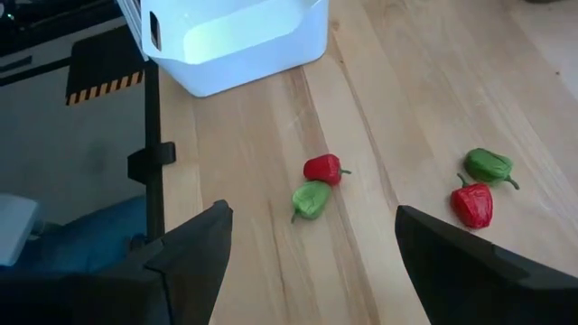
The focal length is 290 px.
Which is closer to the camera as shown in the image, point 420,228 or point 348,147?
point 420,228

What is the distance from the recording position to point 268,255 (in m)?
0.271

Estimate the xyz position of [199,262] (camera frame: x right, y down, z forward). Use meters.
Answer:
(-0.023, 0.024, 0.073)

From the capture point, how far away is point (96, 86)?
1648 mm

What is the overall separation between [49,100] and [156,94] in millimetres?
1885

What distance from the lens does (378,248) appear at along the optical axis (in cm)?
25.5

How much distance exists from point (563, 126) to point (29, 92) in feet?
8.060

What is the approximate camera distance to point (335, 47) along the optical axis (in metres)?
0.348

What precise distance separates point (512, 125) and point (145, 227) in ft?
1.240

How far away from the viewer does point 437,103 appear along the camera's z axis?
0.971 ft

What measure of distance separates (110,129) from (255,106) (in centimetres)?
149.9

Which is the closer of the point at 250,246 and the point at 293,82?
the point at 250,246

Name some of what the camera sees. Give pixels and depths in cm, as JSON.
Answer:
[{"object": "white basket", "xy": [237, 37], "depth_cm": 38.2}]

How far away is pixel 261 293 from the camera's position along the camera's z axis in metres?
0.260

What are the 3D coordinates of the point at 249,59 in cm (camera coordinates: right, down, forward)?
(-4.5, -11.3, 31.5)

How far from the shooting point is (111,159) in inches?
57.24

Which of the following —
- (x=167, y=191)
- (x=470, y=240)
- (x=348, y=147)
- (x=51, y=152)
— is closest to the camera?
(x=470, y=240)

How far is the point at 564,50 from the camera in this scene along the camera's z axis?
0.291m
